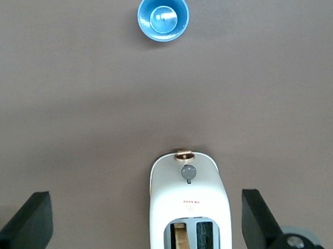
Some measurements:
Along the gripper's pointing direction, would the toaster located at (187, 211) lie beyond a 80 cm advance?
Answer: no
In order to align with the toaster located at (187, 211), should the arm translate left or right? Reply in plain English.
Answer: From the hand's current position, the toaster located at (187, 211) is to the right.
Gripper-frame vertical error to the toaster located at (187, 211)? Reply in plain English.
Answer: Measured in the wrist cam image, the toaster located at (187, 211)'s vertical distance from the end effector's aim line is 18.6 cm down.
